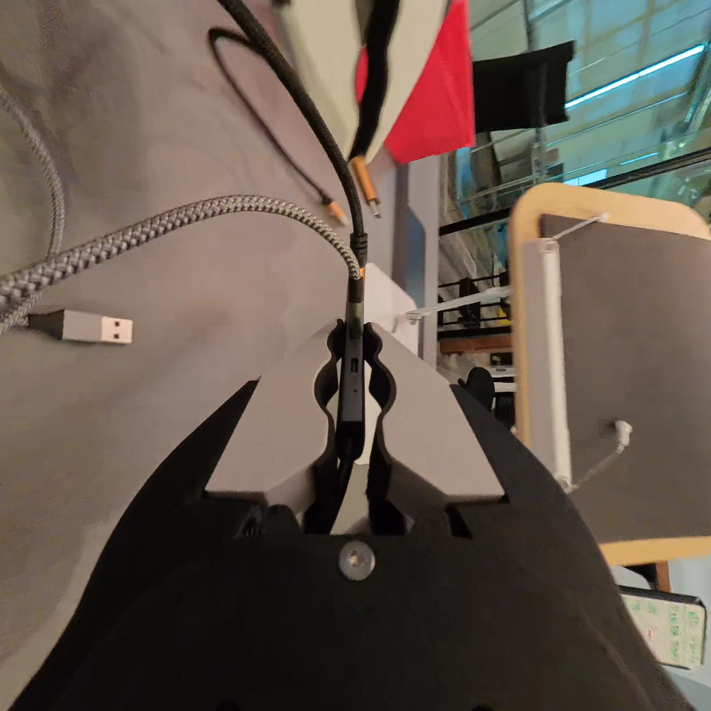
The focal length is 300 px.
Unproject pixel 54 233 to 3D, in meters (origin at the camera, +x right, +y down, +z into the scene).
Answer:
(-0.132, -0.053, 0.131)

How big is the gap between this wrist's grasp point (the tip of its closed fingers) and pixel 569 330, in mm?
216

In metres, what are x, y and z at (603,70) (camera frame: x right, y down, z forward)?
(3.653, -4.193, 4.389)

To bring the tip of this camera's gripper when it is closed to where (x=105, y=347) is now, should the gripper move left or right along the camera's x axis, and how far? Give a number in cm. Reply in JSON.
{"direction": "left", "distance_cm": 12.1}

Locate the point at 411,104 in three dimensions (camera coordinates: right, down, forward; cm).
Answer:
(6.4, -28.3, 33.6)

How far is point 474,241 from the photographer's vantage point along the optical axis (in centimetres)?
427.3

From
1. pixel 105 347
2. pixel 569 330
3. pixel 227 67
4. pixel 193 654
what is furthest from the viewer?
pixel 569 330

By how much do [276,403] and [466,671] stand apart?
6.6 centimetres

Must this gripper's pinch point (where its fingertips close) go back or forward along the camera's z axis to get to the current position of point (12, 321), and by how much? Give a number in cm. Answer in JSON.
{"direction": "back", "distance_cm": 3.5}

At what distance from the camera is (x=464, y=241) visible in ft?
12.273

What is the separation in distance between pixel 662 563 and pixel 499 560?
1598 millimetres

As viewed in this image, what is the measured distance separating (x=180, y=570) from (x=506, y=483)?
0.064m

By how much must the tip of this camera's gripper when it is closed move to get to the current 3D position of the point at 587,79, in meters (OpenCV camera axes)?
(3.506, -4.163, 4.356)

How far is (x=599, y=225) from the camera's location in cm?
28.1

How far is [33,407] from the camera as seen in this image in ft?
0.403

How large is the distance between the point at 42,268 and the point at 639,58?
282.42 inches

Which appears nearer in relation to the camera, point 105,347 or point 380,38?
point 380,38

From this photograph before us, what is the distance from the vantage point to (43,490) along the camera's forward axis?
124mm

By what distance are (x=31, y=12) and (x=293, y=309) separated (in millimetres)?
185

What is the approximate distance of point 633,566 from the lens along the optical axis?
122.1 centimetres

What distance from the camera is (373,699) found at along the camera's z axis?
3.7cm

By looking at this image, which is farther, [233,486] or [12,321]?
[12,321]

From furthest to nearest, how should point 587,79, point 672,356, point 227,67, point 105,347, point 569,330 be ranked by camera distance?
point 587,79, point 672,356, point 569,330, point 227,67, point 105,347

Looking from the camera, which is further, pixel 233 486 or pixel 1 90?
pixel 1 90

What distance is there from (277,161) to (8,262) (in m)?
0.188

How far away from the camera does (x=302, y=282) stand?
26.0 centimetres

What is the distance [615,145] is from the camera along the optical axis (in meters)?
4.926
